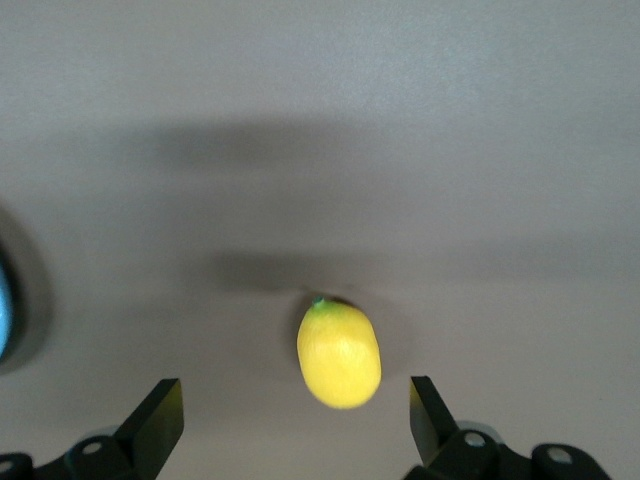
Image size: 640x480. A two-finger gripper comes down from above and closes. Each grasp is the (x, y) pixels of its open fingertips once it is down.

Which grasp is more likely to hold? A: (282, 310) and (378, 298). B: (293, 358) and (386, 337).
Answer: B

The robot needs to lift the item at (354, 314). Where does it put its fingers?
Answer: [[287, 353], [391, 339]]

